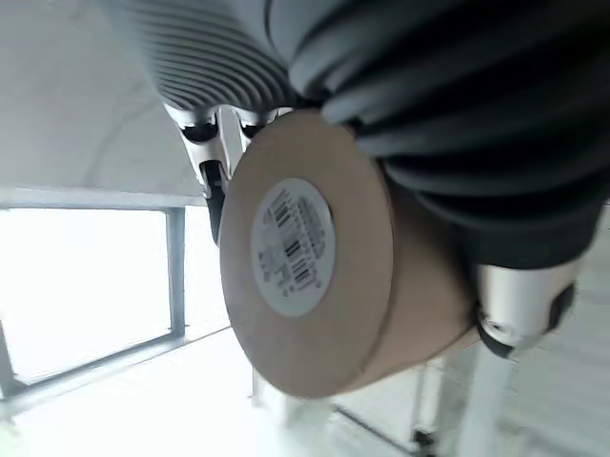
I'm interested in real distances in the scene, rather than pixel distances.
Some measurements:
Q: Measure how far point (239, 26) and point (250, 306) are from each other. Tell me briefly.
A: As the crow flies, point (239, 26) to point (250, 306) is 0.076 m.
Q: Straight-line distance, point (269, 158) to point (532, 27)? Tell me briefly.
A: Point (269, 158) and point (532, 27) are 0.069 m apart.
Q: Compared with point (82, 413), is point (273, 226) farther from the camera?
A: No
Q: Kindly provide the distance between point (273, 226) and point (557, 247). Tell me briefly.
A: Between point (273, 226) and point (557, 247), the distance is 0.070 m.
Q: From the camera's point of view, how much farther is point (250, 306) than point (557, 247)? Use a full sentence.
A: Subtracting the depth of point (557, 247) from that of point (250, 306) gives 0.037 m.
